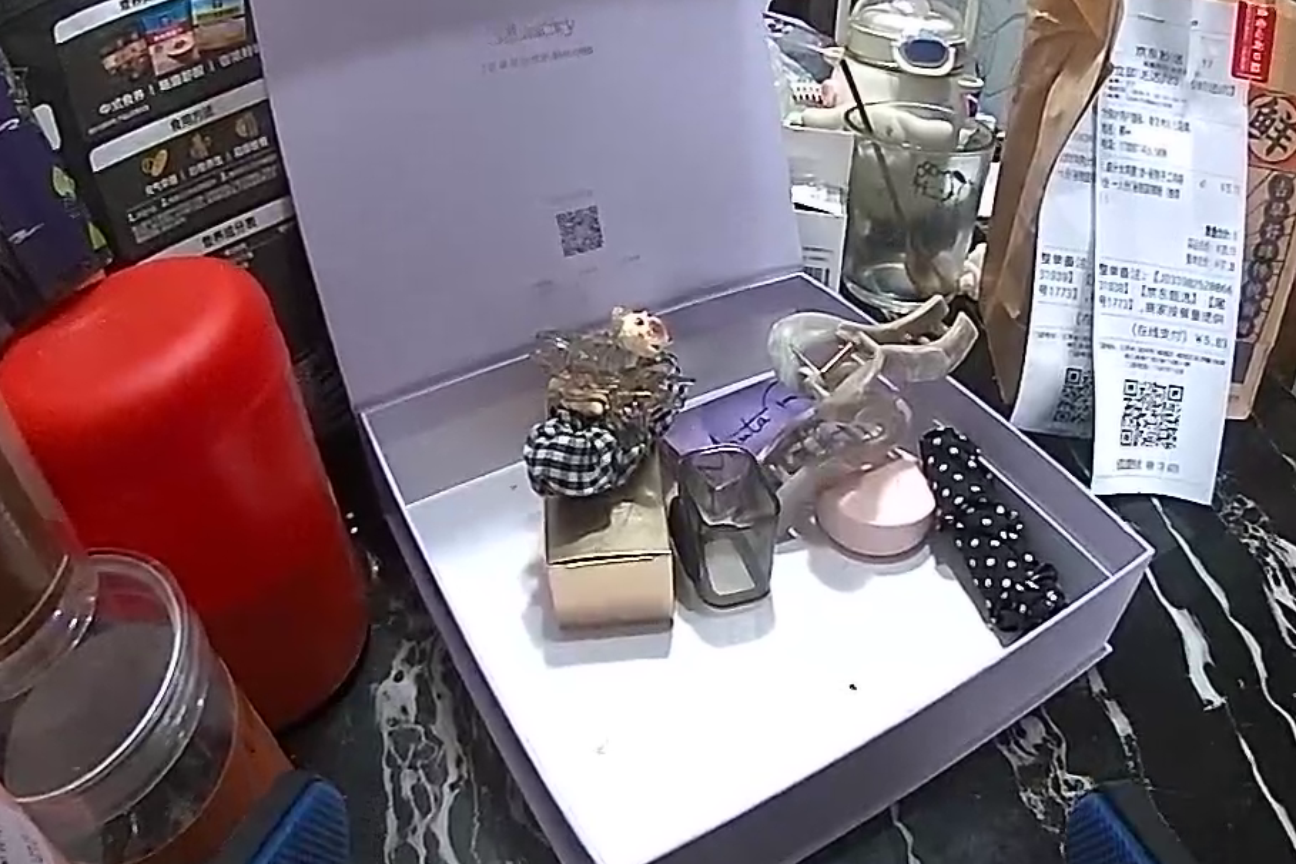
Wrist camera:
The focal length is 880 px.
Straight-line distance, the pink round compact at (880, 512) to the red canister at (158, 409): 25.9 centimeters.
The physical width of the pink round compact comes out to 4.6 centimeters.
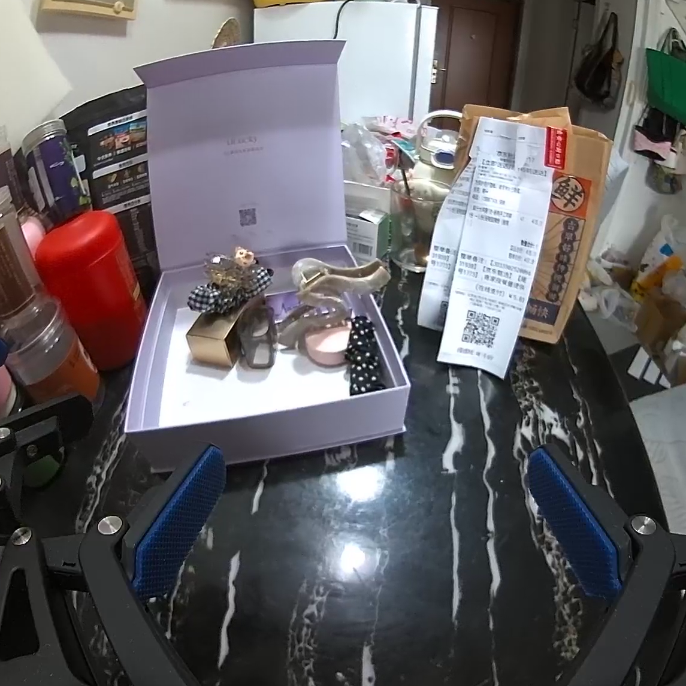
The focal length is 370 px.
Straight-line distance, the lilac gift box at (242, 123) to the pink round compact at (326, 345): 25.9 centimeters.
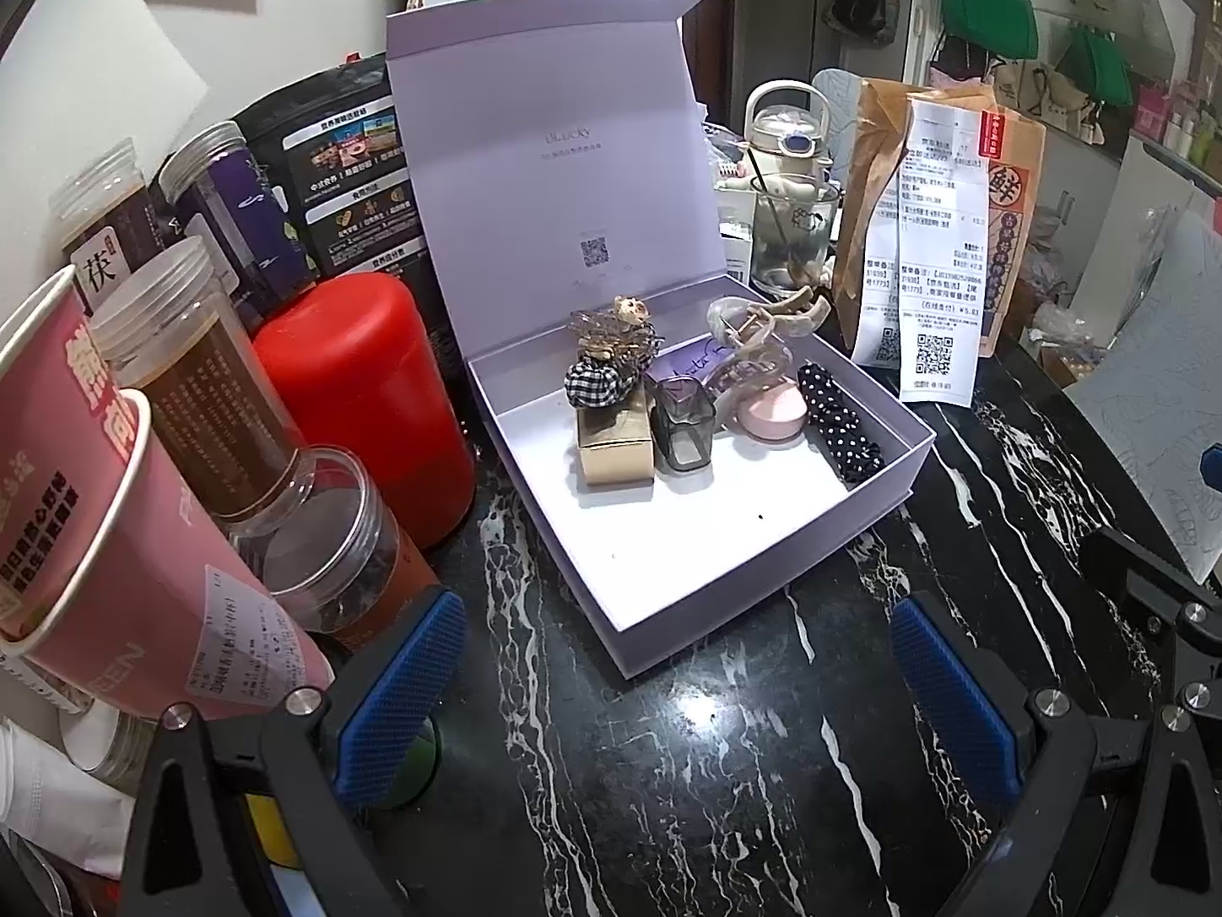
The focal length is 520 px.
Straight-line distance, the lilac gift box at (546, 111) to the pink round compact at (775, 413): 26.2 centimeters.
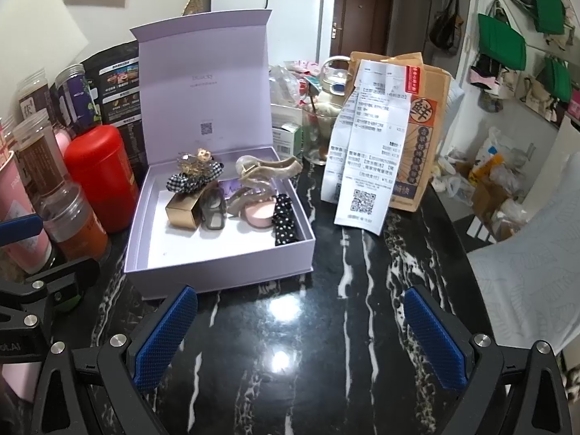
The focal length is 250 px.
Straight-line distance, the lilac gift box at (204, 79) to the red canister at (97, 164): 21.2 centimeters.
